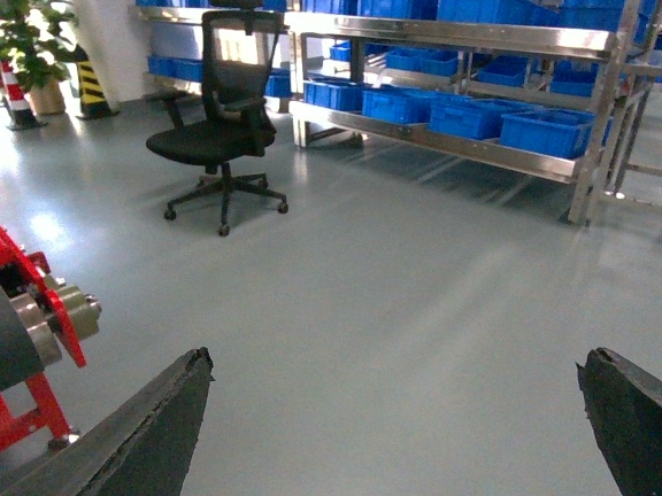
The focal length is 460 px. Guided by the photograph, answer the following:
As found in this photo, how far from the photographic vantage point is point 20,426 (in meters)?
1.14

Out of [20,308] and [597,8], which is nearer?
[20,308]

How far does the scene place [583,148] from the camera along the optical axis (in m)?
2.25

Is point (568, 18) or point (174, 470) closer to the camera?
point (174, 470)

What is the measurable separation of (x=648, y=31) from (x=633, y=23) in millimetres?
633

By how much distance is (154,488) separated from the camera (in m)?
0.08

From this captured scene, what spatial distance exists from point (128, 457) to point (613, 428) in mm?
87

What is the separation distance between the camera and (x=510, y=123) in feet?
7.34

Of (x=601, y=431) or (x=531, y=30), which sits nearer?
(x=601, y=431)

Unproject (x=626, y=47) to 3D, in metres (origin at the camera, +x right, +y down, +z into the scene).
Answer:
(1.249, -0.849, 1.901)

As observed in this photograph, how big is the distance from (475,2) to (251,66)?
1.12 m

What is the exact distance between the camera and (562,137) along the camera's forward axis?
2.09m

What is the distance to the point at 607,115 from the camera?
2.03m

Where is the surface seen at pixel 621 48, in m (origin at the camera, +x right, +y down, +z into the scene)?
(1.222, -0.842, 1.898)

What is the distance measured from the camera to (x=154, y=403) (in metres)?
0.08

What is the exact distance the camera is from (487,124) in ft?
8.04
